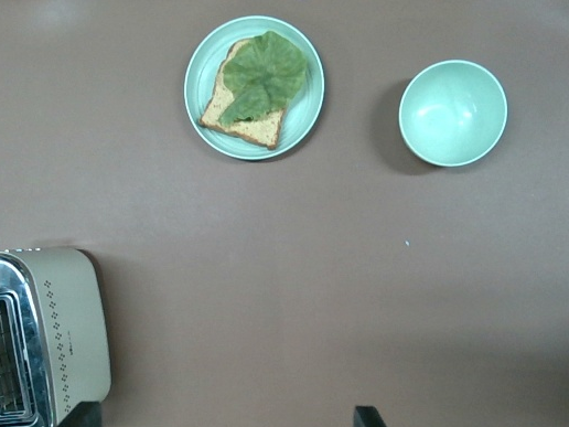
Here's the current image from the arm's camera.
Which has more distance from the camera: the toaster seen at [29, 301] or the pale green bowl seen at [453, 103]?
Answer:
pale green bowl
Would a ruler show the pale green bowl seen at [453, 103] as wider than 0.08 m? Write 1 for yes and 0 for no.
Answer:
1
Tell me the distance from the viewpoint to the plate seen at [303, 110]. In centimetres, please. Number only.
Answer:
61.2
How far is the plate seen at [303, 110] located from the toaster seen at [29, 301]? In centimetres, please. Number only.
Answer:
44.2
